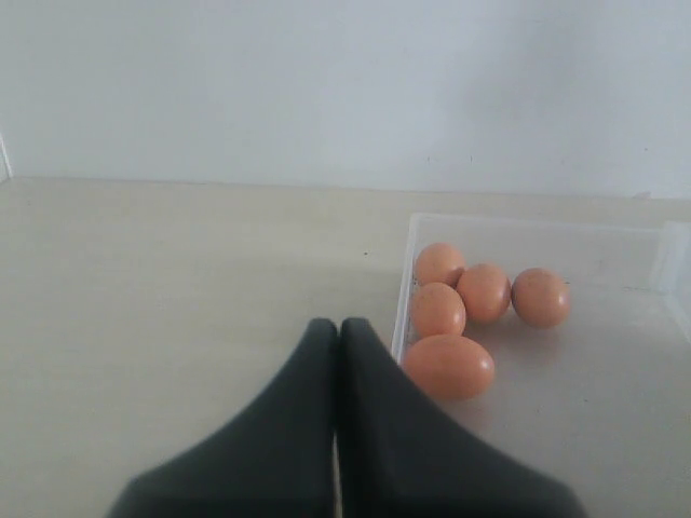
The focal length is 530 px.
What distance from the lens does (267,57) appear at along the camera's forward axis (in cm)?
61.7

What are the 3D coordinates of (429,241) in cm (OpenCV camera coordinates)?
(7.7, 0.5, 47.5)

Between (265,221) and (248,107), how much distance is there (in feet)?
0.494

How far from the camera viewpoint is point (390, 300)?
0.465m

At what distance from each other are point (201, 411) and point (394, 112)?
42.0cm

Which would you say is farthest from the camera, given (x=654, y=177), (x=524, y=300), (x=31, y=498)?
(x=654, y=177)

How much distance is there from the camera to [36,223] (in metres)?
0.615

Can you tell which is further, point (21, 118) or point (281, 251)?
point (21, 118)

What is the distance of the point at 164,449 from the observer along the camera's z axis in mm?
336

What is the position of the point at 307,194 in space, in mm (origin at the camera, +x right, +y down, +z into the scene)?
(-47, -52, 682)

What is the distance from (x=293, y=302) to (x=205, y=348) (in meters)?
0.085

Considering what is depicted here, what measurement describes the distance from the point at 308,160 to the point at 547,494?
25.57 inches

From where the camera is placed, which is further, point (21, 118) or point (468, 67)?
point (21, 118)

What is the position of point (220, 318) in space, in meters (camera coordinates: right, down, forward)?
(-0.103, 0.071, 0.448)

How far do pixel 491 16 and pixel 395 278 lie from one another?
304 millimetres

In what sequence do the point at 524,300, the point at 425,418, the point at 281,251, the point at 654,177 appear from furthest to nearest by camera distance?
the point at 654,177
the point at 281,251
the point at 524,300
the point at 425,418

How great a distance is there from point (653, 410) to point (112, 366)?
38.3 cm

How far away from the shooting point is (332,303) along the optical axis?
0.462 m

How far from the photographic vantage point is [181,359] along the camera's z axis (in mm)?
406

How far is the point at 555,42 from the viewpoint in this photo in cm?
58.1

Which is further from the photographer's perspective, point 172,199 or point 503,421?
point 172,199

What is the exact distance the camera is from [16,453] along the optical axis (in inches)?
13.25

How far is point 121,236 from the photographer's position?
0.585 metres
